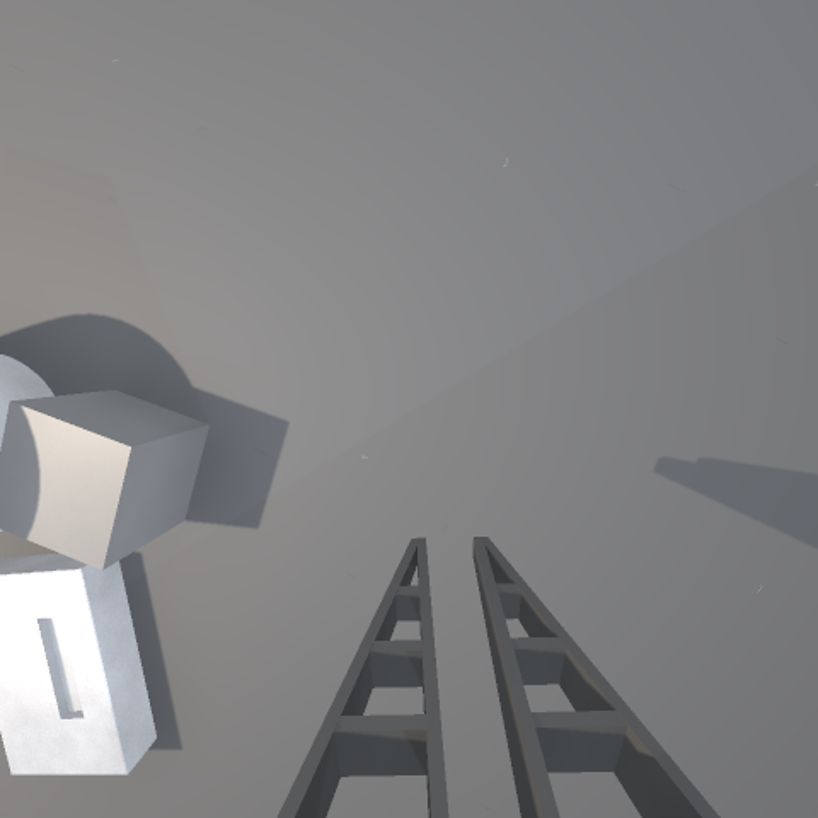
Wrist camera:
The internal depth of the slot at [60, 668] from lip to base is 0.005 m.
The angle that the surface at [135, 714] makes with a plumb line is 0 degrees.
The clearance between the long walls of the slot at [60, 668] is 0.013 m.
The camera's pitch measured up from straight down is 10 degrees.
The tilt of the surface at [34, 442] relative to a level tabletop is 0 degrees.
